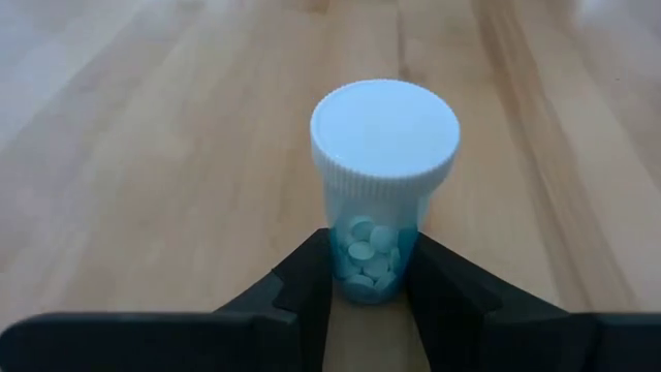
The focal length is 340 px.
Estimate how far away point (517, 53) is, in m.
0.187
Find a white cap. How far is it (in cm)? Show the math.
Position in the image: (384, 125)
Edges: (311, 138), (459, 138)
Size in the image = 459 - 311 = 148 px
Actual size ≈ 2.7 cm
Distance from the camera = focal length · actual size / size in the image = 340 · 2.7 / 148 = 6.2 cm
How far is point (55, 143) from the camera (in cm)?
15.9
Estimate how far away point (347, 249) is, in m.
0.084
